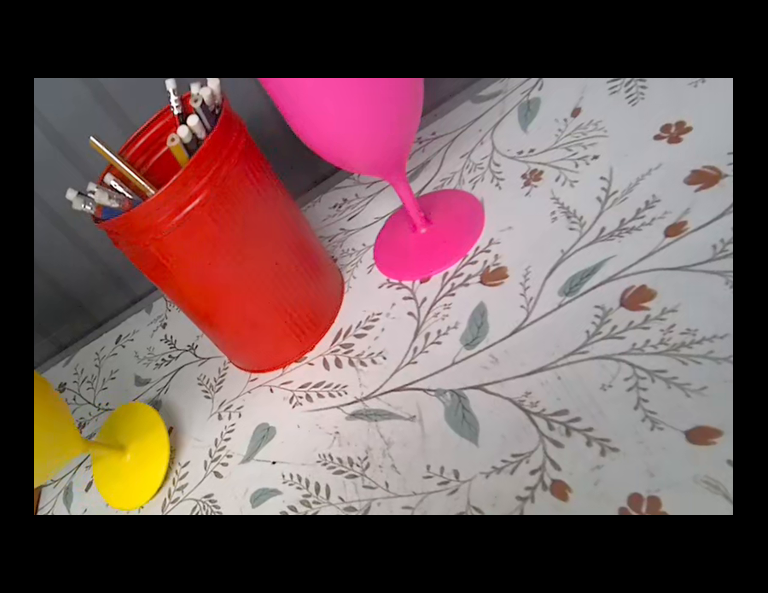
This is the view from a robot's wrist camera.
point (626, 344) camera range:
32.0 centimeters
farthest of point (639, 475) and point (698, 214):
point (698, 214)
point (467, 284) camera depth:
38.2 centimeters
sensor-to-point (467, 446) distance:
31.6 centimeters
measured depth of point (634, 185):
37.9 centimeters
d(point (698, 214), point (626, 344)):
7.8 centimeters
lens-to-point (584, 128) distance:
42.4 centimeters
